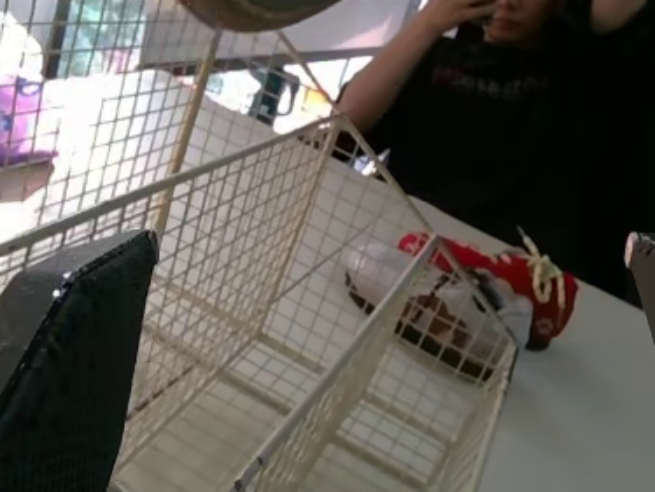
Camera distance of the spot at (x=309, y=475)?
around 15.4 inches

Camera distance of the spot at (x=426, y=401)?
around 19.1 inches

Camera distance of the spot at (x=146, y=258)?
around 3.9 inches

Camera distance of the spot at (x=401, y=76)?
around 43.3 inches

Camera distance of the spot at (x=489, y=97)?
around 45.6 inches

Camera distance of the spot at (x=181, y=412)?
around 15.6 inches

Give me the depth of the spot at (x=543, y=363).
around 23.1 inches

